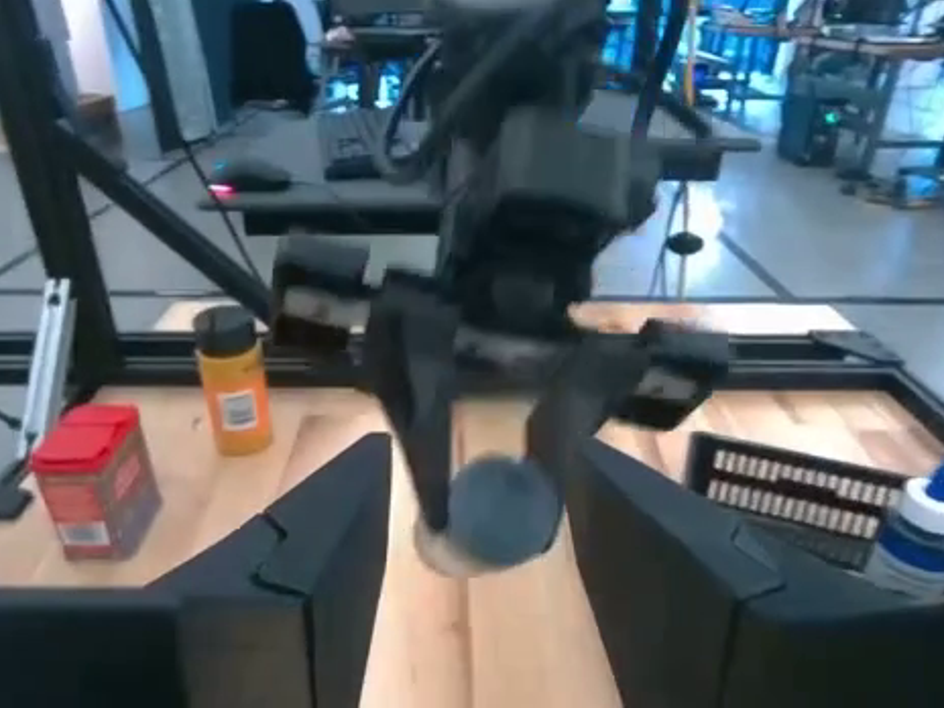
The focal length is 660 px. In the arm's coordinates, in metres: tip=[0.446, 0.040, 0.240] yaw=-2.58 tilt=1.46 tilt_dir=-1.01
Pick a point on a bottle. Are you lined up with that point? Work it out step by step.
Bottle: at (228, 355)
Where the gripper would land if lowered straight down: below the image
Offset right in the image: about -0.161 m
Offset up in the image: about 0.338 m
Image right, in the arm's axes = (cos(yaw), sin(yaw)) = (cos(-2.58), sin(-2.58)) = (-0.846, -0.533)
Image up, in the arm's axes = (-sin(yaw), cos(yaw)) = (0.533, -0.846)
Move = offset right * image right + offset up * image up = -0.161 * (-0.846, -0.533) + 0.338 * (0.533, -0.846) = (0.316, -0.200) m
New position = tip + move = (0.446, 0.040) + (0.316, -0.200) = (0.762, -0.160) m
Length of the move = sqrt(0.316^2 + (-0.200)^2) = 0.374 m
Lined up (within 0.02 m)? 0.374 >= 0.02, so no
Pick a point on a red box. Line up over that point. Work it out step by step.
Red box: at (90, 462)
Where the gripper would land if lowered straight down: below the image
Offset right in the image: about -0.216 m
Offset up in the image: about 0.228 m
Image right, in the arm's axes = (cos(yaw), sin(yaw)) = (cos(-2.58), sin(-2.58)) = (-0.846, -0.533)
Image up, in the arm's axes = (-sin(yaw), cos(yaw)) = (0.533, -0.846)
Move = offset right * image right + offset up * image up = -0.216 * (-0.846, -0.533) + 0.228 * (0.533, -0.846) = (0.304, -0.078) m
New position = tip + move = (0.446, 0.040) + (0.304, -0.078) = (0.750, -0.038) m
Length of the move = sqrt(0.304^2 + (-0.078)^2) = 0.314 m
Already lined up (within 0.02 m)? 0.314 >= 0.02, so no
